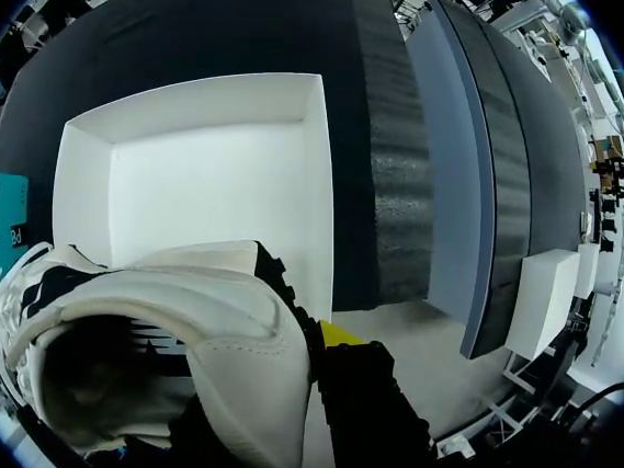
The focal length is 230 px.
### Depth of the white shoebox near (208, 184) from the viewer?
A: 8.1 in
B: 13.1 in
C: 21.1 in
B

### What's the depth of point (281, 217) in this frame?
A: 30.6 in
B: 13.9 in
B

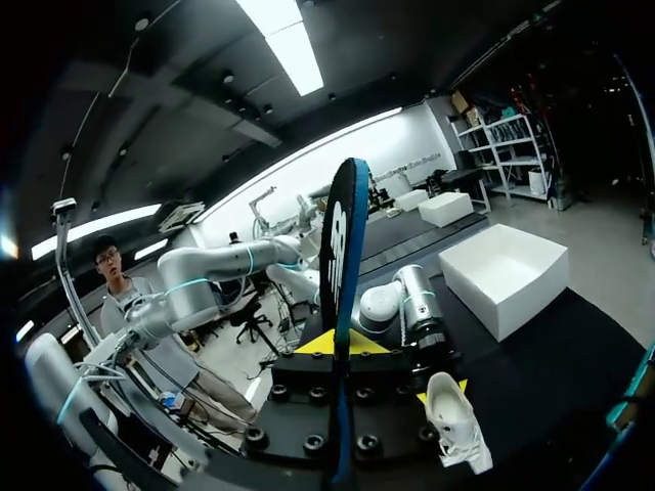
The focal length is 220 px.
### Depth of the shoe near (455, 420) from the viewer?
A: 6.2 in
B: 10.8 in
B

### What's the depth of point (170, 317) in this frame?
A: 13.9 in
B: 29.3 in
A

